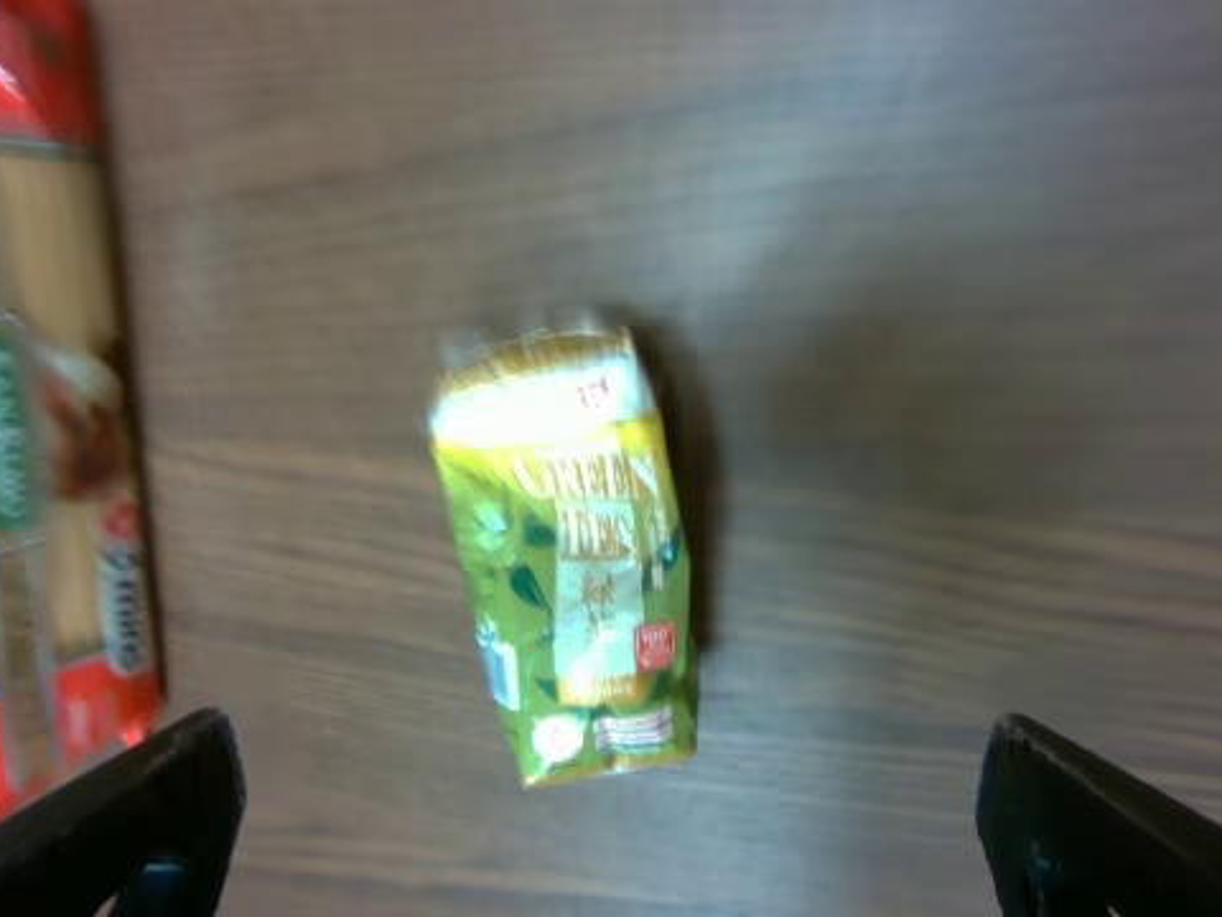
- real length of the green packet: 126 millimetres
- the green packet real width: 61 millimetres
